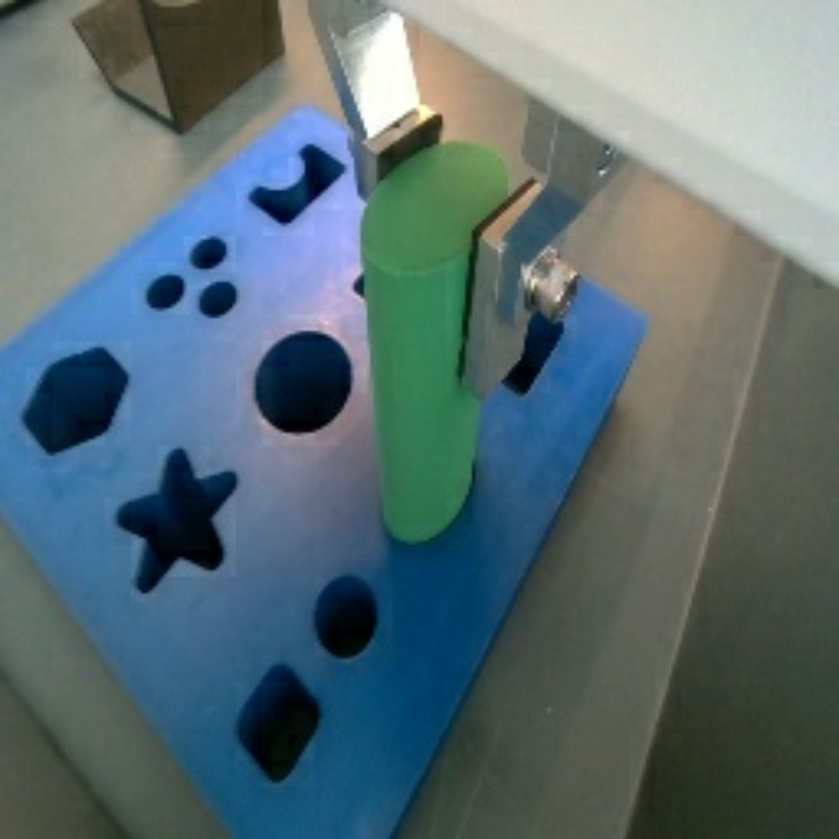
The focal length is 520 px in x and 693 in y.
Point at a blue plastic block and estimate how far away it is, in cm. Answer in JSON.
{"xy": [208, 611], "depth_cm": 18.0}
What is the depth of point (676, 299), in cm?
32.1
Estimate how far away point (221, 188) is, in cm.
28.1
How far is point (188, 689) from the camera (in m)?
0.168
